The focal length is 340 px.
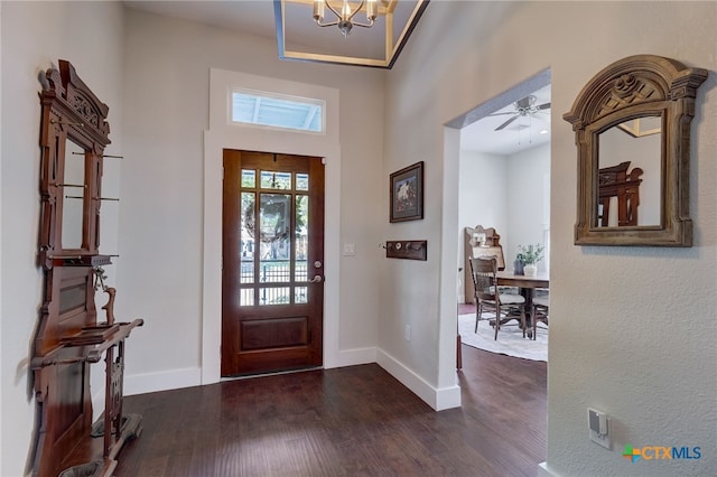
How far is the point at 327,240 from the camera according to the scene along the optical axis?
3309mm

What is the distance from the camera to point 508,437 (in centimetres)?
214

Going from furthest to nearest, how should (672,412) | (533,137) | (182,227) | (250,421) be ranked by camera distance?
(533,137) → (182,227) → (250,421) → (672,412)

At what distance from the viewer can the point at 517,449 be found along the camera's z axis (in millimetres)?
2018

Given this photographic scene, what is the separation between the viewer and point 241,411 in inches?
97.0

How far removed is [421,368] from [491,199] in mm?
5136

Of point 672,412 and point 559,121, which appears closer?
point 672,412

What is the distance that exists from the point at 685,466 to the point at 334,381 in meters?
2.32

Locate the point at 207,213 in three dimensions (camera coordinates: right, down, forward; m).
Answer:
(-1.29, -0.22, 2.92)

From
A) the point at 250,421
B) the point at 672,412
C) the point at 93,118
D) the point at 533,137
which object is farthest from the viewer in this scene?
the point at 533,137

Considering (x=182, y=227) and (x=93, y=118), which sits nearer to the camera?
(x=93, y=118)

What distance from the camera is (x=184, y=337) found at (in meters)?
2.88

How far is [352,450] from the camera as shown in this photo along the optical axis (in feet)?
6.57

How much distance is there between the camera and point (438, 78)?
260 cm

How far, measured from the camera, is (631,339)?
131 cm

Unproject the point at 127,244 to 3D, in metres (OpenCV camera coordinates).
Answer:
(-1.84, 0.05, 2.70)

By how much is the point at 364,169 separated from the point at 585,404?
8.60 ft

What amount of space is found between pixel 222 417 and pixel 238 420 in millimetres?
132

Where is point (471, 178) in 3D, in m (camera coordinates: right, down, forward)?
(2.26, -1.20, 6.82)

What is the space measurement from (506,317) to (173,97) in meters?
4.48

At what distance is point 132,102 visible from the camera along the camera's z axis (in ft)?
9.00

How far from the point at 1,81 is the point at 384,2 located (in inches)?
80.0

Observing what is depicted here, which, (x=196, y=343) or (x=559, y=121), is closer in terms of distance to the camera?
(x=559, y=121)
